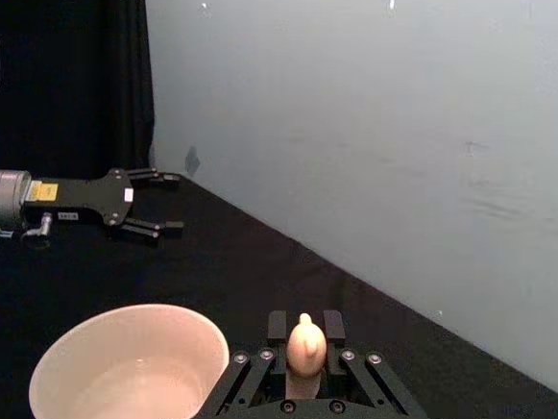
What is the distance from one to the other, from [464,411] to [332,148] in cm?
35.2

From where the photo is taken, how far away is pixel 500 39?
35.5 cm

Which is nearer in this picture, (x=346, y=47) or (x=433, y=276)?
(x=433, y=276)

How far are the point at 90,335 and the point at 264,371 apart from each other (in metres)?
0.236

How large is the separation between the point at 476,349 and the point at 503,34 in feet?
1.073

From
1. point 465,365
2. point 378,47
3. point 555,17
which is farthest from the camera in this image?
point 378,47

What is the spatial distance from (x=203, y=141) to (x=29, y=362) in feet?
1.808

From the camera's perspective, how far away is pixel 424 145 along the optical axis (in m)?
0.435

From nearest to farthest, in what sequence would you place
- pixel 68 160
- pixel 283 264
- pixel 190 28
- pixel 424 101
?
1. pixel 424 101
2. pixel 283 264
3. pixel 190 28
4. pixel 68 160

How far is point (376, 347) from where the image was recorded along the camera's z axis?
1.333ft

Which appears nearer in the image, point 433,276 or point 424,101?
point 424,101

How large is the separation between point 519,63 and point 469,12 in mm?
75

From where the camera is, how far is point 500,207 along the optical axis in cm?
38.3

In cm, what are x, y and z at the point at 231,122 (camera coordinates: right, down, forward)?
(-9.0, -16.7, 72.4)

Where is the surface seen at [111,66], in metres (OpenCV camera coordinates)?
(-0.409, -0.350, 0.923)

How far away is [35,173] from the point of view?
35.07 inches

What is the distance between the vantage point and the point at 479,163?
1.286 feet

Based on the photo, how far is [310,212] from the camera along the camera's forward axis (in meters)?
0.602

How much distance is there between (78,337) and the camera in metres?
0.297

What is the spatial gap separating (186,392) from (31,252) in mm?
360

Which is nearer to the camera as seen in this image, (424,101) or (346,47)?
(424,101)

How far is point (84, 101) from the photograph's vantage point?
0.917 metres

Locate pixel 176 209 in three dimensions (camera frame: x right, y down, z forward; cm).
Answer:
(-19.4, 0.1, 71.9)
